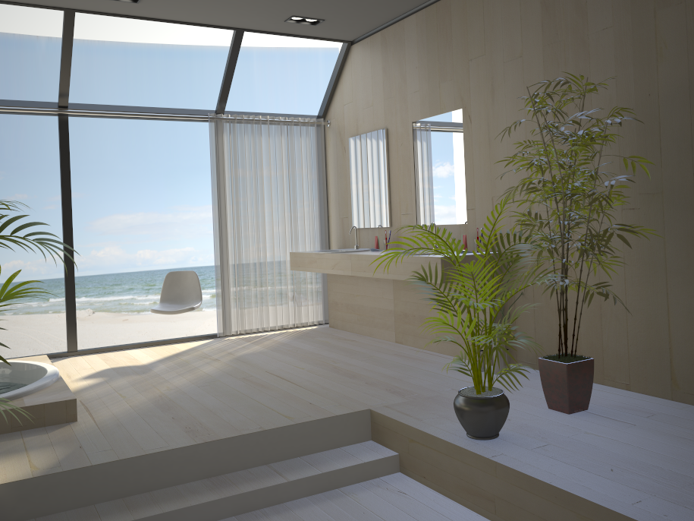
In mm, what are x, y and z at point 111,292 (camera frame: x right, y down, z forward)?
(-5458, 737, 15703)

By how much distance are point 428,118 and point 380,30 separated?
3.60 ft

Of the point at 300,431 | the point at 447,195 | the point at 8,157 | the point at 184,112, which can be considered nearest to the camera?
the point at 300,431

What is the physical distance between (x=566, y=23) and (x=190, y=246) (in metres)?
13.3

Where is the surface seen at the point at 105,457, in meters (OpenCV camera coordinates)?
(-1.10, 0.89, 3.14)

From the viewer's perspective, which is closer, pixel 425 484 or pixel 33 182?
pixel 425 484

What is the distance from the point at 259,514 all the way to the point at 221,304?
3375mm

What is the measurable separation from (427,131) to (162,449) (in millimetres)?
3251

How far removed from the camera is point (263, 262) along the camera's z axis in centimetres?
651

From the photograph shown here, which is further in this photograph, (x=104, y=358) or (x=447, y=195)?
(x=104, y=358)

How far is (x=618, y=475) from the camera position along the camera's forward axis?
263 cm

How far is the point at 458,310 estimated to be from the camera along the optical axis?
297 cm

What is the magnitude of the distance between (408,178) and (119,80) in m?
12.1

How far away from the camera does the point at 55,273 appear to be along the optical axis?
15203mm

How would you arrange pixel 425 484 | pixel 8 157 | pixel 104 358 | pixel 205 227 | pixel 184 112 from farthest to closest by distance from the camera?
pixel 205 227
pixel 8 157
pixel 184 112
pixel 104 358
pixel 425 484

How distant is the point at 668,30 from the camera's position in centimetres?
344

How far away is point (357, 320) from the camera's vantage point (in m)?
6.26

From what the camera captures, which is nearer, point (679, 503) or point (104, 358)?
point (679, 503)

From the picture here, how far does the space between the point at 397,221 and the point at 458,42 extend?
5.27 feet

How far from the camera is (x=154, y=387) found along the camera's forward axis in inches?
177

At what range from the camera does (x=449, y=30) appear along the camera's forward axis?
5014 mm

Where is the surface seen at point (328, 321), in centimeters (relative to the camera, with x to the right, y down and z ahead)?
(-19, 62, 686)

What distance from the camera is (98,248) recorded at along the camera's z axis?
15.6 meters
